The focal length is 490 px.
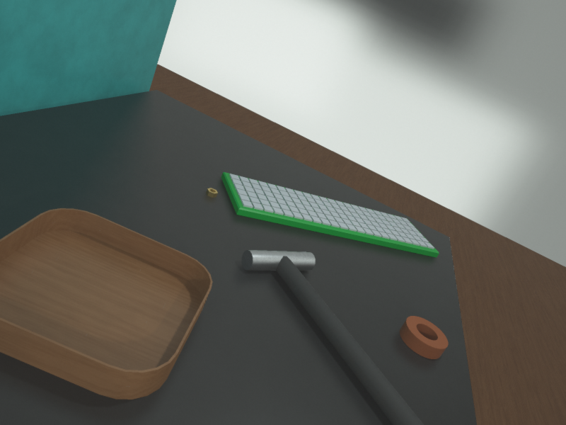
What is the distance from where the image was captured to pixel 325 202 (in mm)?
950

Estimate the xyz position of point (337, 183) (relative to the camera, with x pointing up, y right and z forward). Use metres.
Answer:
(0.068, 0.127, 1.144)

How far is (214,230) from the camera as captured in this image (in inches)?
28.21

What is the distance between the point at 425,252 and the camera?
0.963m

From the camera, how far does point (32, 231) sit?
0.523m

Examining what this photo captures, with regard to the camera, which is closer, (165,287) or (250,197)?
(165,287)

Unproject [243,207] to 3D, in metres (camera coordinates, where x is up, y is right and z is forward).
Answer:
(0.007, -0.064, 0.788)

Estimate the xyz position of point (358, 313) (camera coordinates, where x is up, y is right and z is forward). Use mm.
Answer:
(-139, 104, 679)

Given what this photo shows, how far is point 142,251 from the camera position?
57.9cm

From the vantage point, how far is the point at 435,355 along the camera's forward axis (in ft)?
2.140

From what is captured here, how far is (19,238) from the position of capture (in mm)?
501

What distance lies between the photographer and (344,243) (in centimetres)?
86.4

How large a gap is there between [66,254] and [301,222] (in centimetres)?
40.2

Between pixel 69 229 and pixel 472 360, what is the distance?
2.394 meters

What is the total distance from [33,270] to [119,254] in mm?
99

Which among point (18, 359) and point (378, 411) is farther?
point (378, 411)

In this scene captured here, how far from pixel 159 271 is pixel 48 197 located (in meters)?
0.179

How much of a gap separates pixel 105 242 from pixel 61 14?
454 millimetres

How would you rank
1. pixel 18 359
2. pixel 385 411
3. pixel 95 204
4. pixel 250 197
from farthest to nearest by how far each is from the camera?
pixel 250 197 > pixel 95 204 > pixel 385 411 > pixel 18 359

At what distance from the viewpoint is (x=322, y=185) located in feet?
3.564

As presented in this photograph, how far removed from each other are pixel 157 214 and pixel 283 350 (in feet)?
0.891

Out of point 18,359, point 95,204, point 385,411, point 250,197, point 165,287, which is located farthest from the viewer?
point 250,197

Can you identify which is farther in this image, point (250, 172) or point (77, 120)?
point (250, 172)
